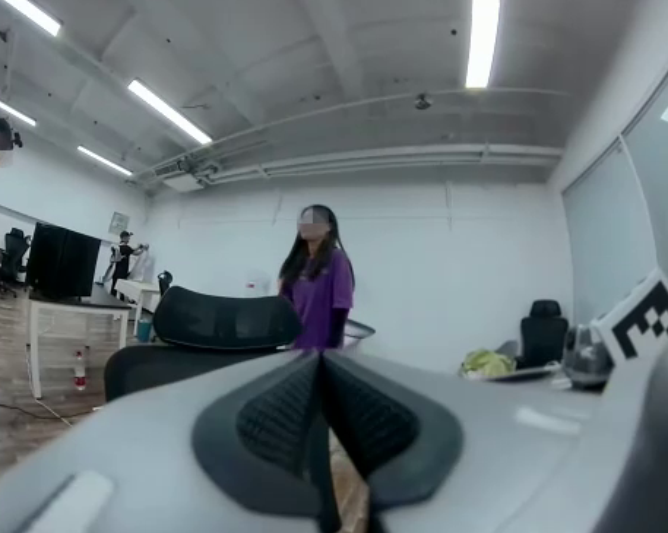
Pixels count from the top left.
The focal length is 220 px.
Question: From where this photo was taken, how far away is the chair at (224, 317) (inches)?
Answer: The depth is 21.3 inches.

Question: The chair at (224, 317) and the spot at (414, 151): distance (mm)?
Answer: I get 2584 millimetres.

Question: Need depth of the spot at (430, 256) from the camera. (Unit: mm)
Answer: The depth is 2632 millimetres.

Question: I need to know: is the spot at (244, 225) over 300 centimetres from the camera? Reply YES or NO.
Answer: YES

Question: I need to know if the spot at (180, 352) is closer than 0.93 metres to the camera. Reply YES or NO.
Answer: YES

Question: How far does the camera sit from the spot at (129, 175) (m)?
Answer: Roughly 3.780 metres from the viewpoint.

